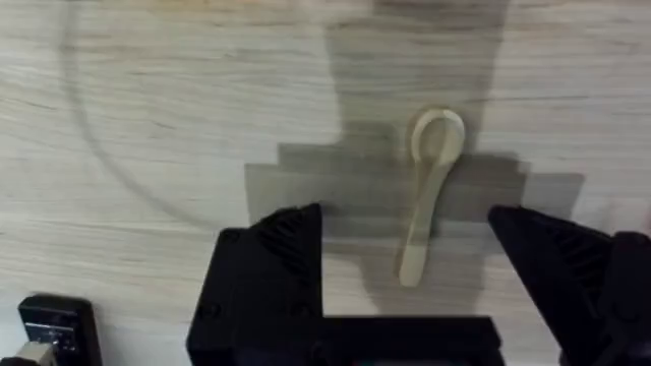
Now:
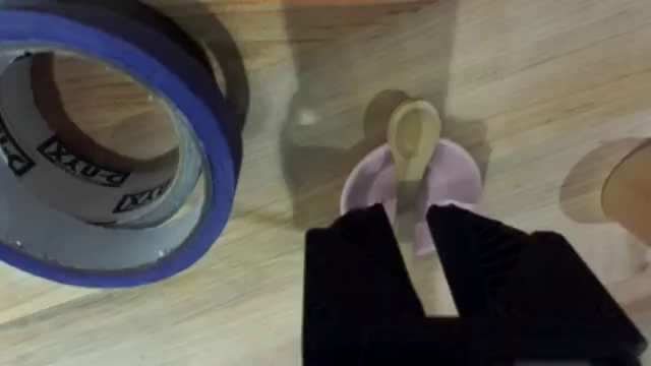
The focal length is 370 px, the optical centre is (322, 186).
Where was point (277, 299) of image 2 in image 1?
[611, 126]
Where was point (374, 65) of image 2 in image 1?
out of view
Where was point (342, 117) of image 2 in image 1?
out of view
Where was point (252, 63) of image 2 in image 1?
out of view
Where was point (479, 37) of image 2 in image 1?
out of view
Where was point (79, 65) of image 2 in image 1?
out of view
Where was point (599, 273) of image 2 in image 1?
out of view
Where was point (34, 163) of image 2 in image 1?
out of view
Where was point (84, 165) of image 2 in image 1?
out of view
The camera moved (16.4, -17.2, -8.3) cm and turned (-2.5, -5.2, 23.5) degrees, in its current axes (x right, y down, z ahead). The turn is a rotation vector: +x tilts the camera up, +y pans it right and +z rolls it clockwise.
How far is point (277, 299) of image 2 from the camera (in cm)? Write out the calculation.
In image 1: (611, 126)
Lens distortion: small
Corrected for the turn = (611, 126) rotated by (2.5, 5.2, -23.5) degrees = (616, -24)
Disparity in x = 616 - 277 = 339 px
Pixels from centre = 616 - 322 = 294 px
Depth = (focal length * move right - pixels from centre * move ahead) / disparity = (370 * 16.4 - 294 * (-8.3)) / 339 = (6068 - (-2440.2)) / 339 = 8508.2 / 339 = 25.1 cm
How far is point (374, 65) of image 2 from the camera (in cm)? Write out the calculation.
In image 1: out of view, so can't triangulate
Depth by eye ≈ 18.0 cm
